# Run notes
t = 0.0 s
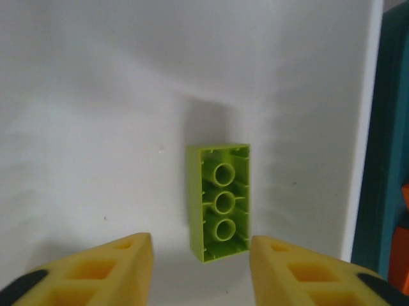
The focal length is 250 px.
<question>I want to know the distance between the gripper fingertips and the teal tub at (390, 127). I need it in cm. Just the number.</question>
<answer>9.9</answer>
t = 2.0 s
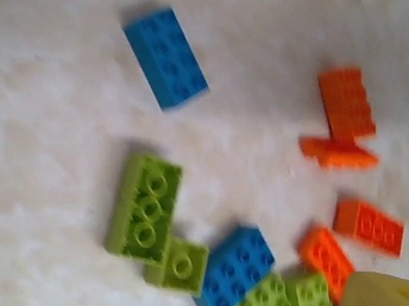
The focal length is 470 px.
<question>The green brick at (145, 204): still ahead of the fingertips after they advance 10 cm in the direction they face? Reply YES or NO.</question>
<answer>YES.</answer>
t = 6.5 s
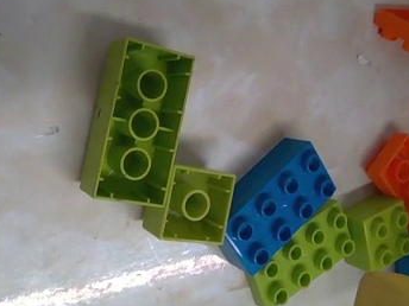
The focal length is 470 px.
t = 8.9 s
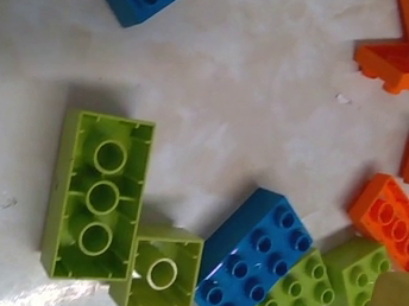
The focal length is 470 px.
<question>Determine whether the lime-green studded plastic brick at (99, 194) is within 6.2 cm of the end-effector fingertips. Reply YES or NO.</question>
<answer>NO.</answer>
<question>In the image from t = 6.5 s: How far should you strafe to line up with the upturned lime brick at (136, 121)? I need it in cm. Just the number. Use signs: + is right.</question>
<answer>-0.7</answer>
